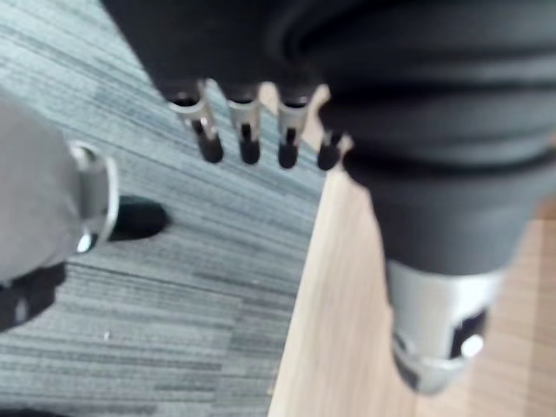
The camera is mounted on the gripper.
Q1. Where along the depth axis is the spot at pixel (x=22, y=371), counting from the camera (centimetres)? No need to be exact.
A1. ~33 centimetres

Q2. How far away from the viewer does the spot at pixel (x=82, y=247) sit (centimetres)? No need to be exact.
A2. ~21 centimetres

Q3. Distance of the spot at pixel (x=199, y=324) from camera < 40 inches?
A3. Yep

